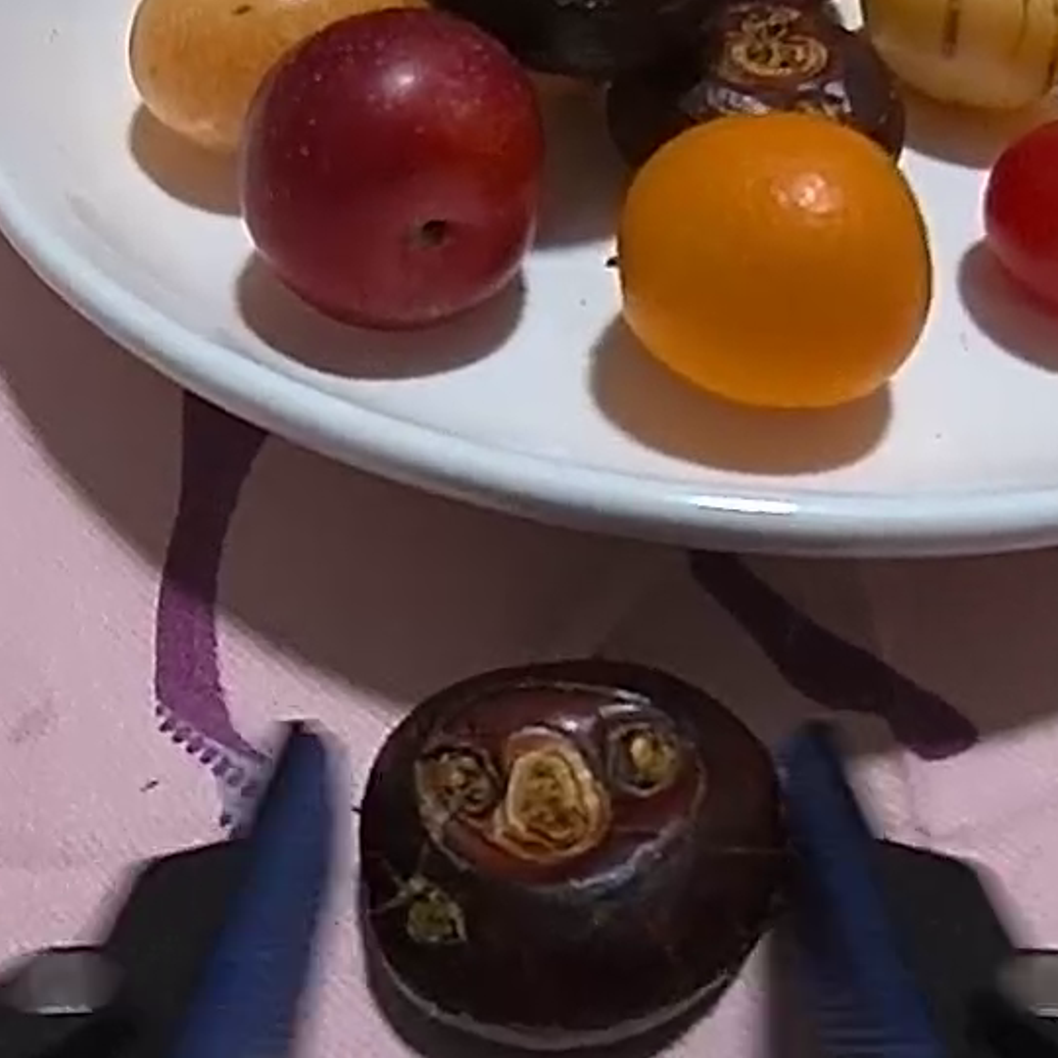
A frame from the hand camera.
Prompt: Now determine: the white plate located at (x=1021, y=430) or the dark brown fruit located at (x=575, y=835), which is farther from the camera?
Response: The white plate is deeper.

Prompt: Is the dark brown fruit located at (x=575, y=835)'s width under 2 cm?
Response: No

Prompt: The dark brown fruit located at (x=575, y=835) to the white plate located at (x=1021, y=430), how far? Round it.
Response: The distance is about 8 cm.

